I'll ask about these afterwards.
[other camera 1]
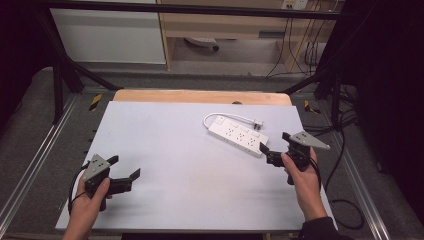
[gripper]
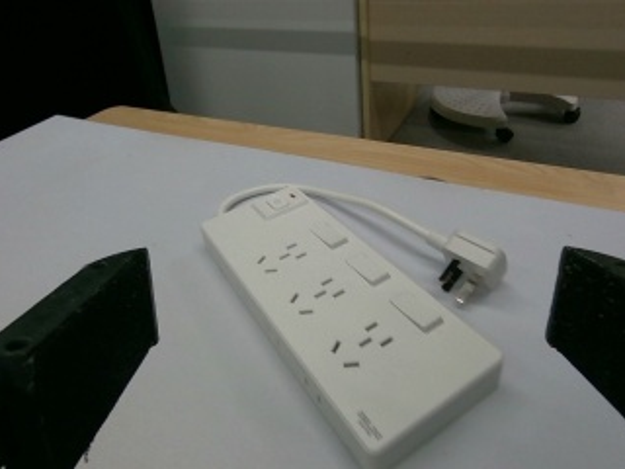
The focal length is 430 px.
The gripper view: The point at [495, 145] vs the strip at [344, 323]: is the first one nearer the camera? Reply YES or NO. NO
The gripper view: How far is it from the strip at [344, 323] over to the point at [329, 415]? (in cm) about 4.9 cm
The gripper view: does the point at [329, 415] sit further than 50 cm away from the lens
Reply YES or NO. NO
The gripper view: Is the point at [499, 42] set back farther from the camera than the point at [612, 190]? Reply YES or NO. YES
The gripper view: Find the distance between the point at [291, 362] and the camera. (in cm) about 23.5 cm
